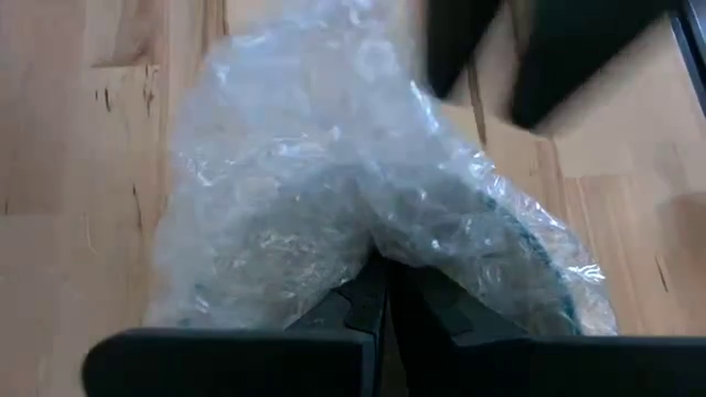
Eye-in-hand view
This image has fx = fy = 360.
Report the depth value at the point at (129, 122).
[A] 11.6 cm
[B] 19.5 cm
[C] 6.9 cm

[B]

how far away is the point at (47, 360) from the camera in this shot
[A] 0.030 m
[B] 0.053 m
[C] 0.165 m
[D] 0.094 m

[C]

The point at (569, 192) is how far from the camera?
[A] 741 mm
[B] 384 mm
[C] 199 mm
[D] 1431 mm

[C]

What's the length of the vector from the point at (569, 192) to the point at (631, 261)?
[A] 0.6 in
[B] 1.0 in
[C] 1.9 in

[C]

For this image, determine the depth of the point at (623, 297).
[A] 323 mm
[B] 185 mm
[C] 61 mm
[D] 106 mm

[B]

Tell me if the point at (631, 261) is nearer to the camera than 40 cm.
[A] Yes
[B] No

[A]

